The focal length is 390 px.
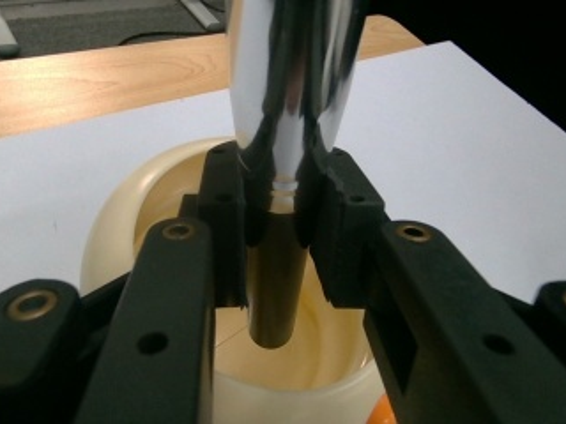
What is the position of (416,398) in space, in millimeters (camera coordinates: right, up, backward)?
(22, -31, -66)

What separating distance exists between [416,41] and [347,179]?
1.704 feet

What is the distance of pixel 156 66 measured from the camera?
12.96 inches

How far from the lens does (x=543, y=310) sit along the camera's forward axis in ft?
0.223

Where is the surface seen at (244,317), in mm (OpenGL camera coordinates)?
(-19, -53, -192)

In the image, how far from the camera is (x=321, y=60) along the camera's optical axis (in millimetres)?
73

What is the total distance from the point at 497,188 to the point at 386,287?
31.7cm

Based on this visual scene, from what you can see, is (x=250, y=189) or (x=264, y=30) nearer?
(x=264, y=30)

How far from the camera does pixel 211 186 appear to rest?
0.091 metres

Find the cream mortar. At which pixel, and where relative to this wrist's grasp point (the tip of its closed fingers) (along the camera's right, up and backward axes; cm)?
[144, 189], offset (-3.4, 0.2, 0.5)

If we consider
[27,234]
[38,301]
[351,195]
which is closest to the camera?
[38,301]

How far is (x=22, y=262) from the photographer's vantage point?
0.176m

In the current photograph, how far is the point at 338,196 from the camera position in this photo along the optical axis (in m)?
0.090

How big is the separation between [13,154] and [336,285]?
0.209 metres

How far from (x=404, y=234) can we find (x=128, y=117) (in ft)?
0.740

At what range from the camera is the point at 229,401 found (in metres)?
0.085

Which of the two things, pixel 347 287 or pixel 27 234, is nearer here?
pixel 347 287

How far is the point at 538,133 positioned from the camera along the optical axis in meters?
0.437
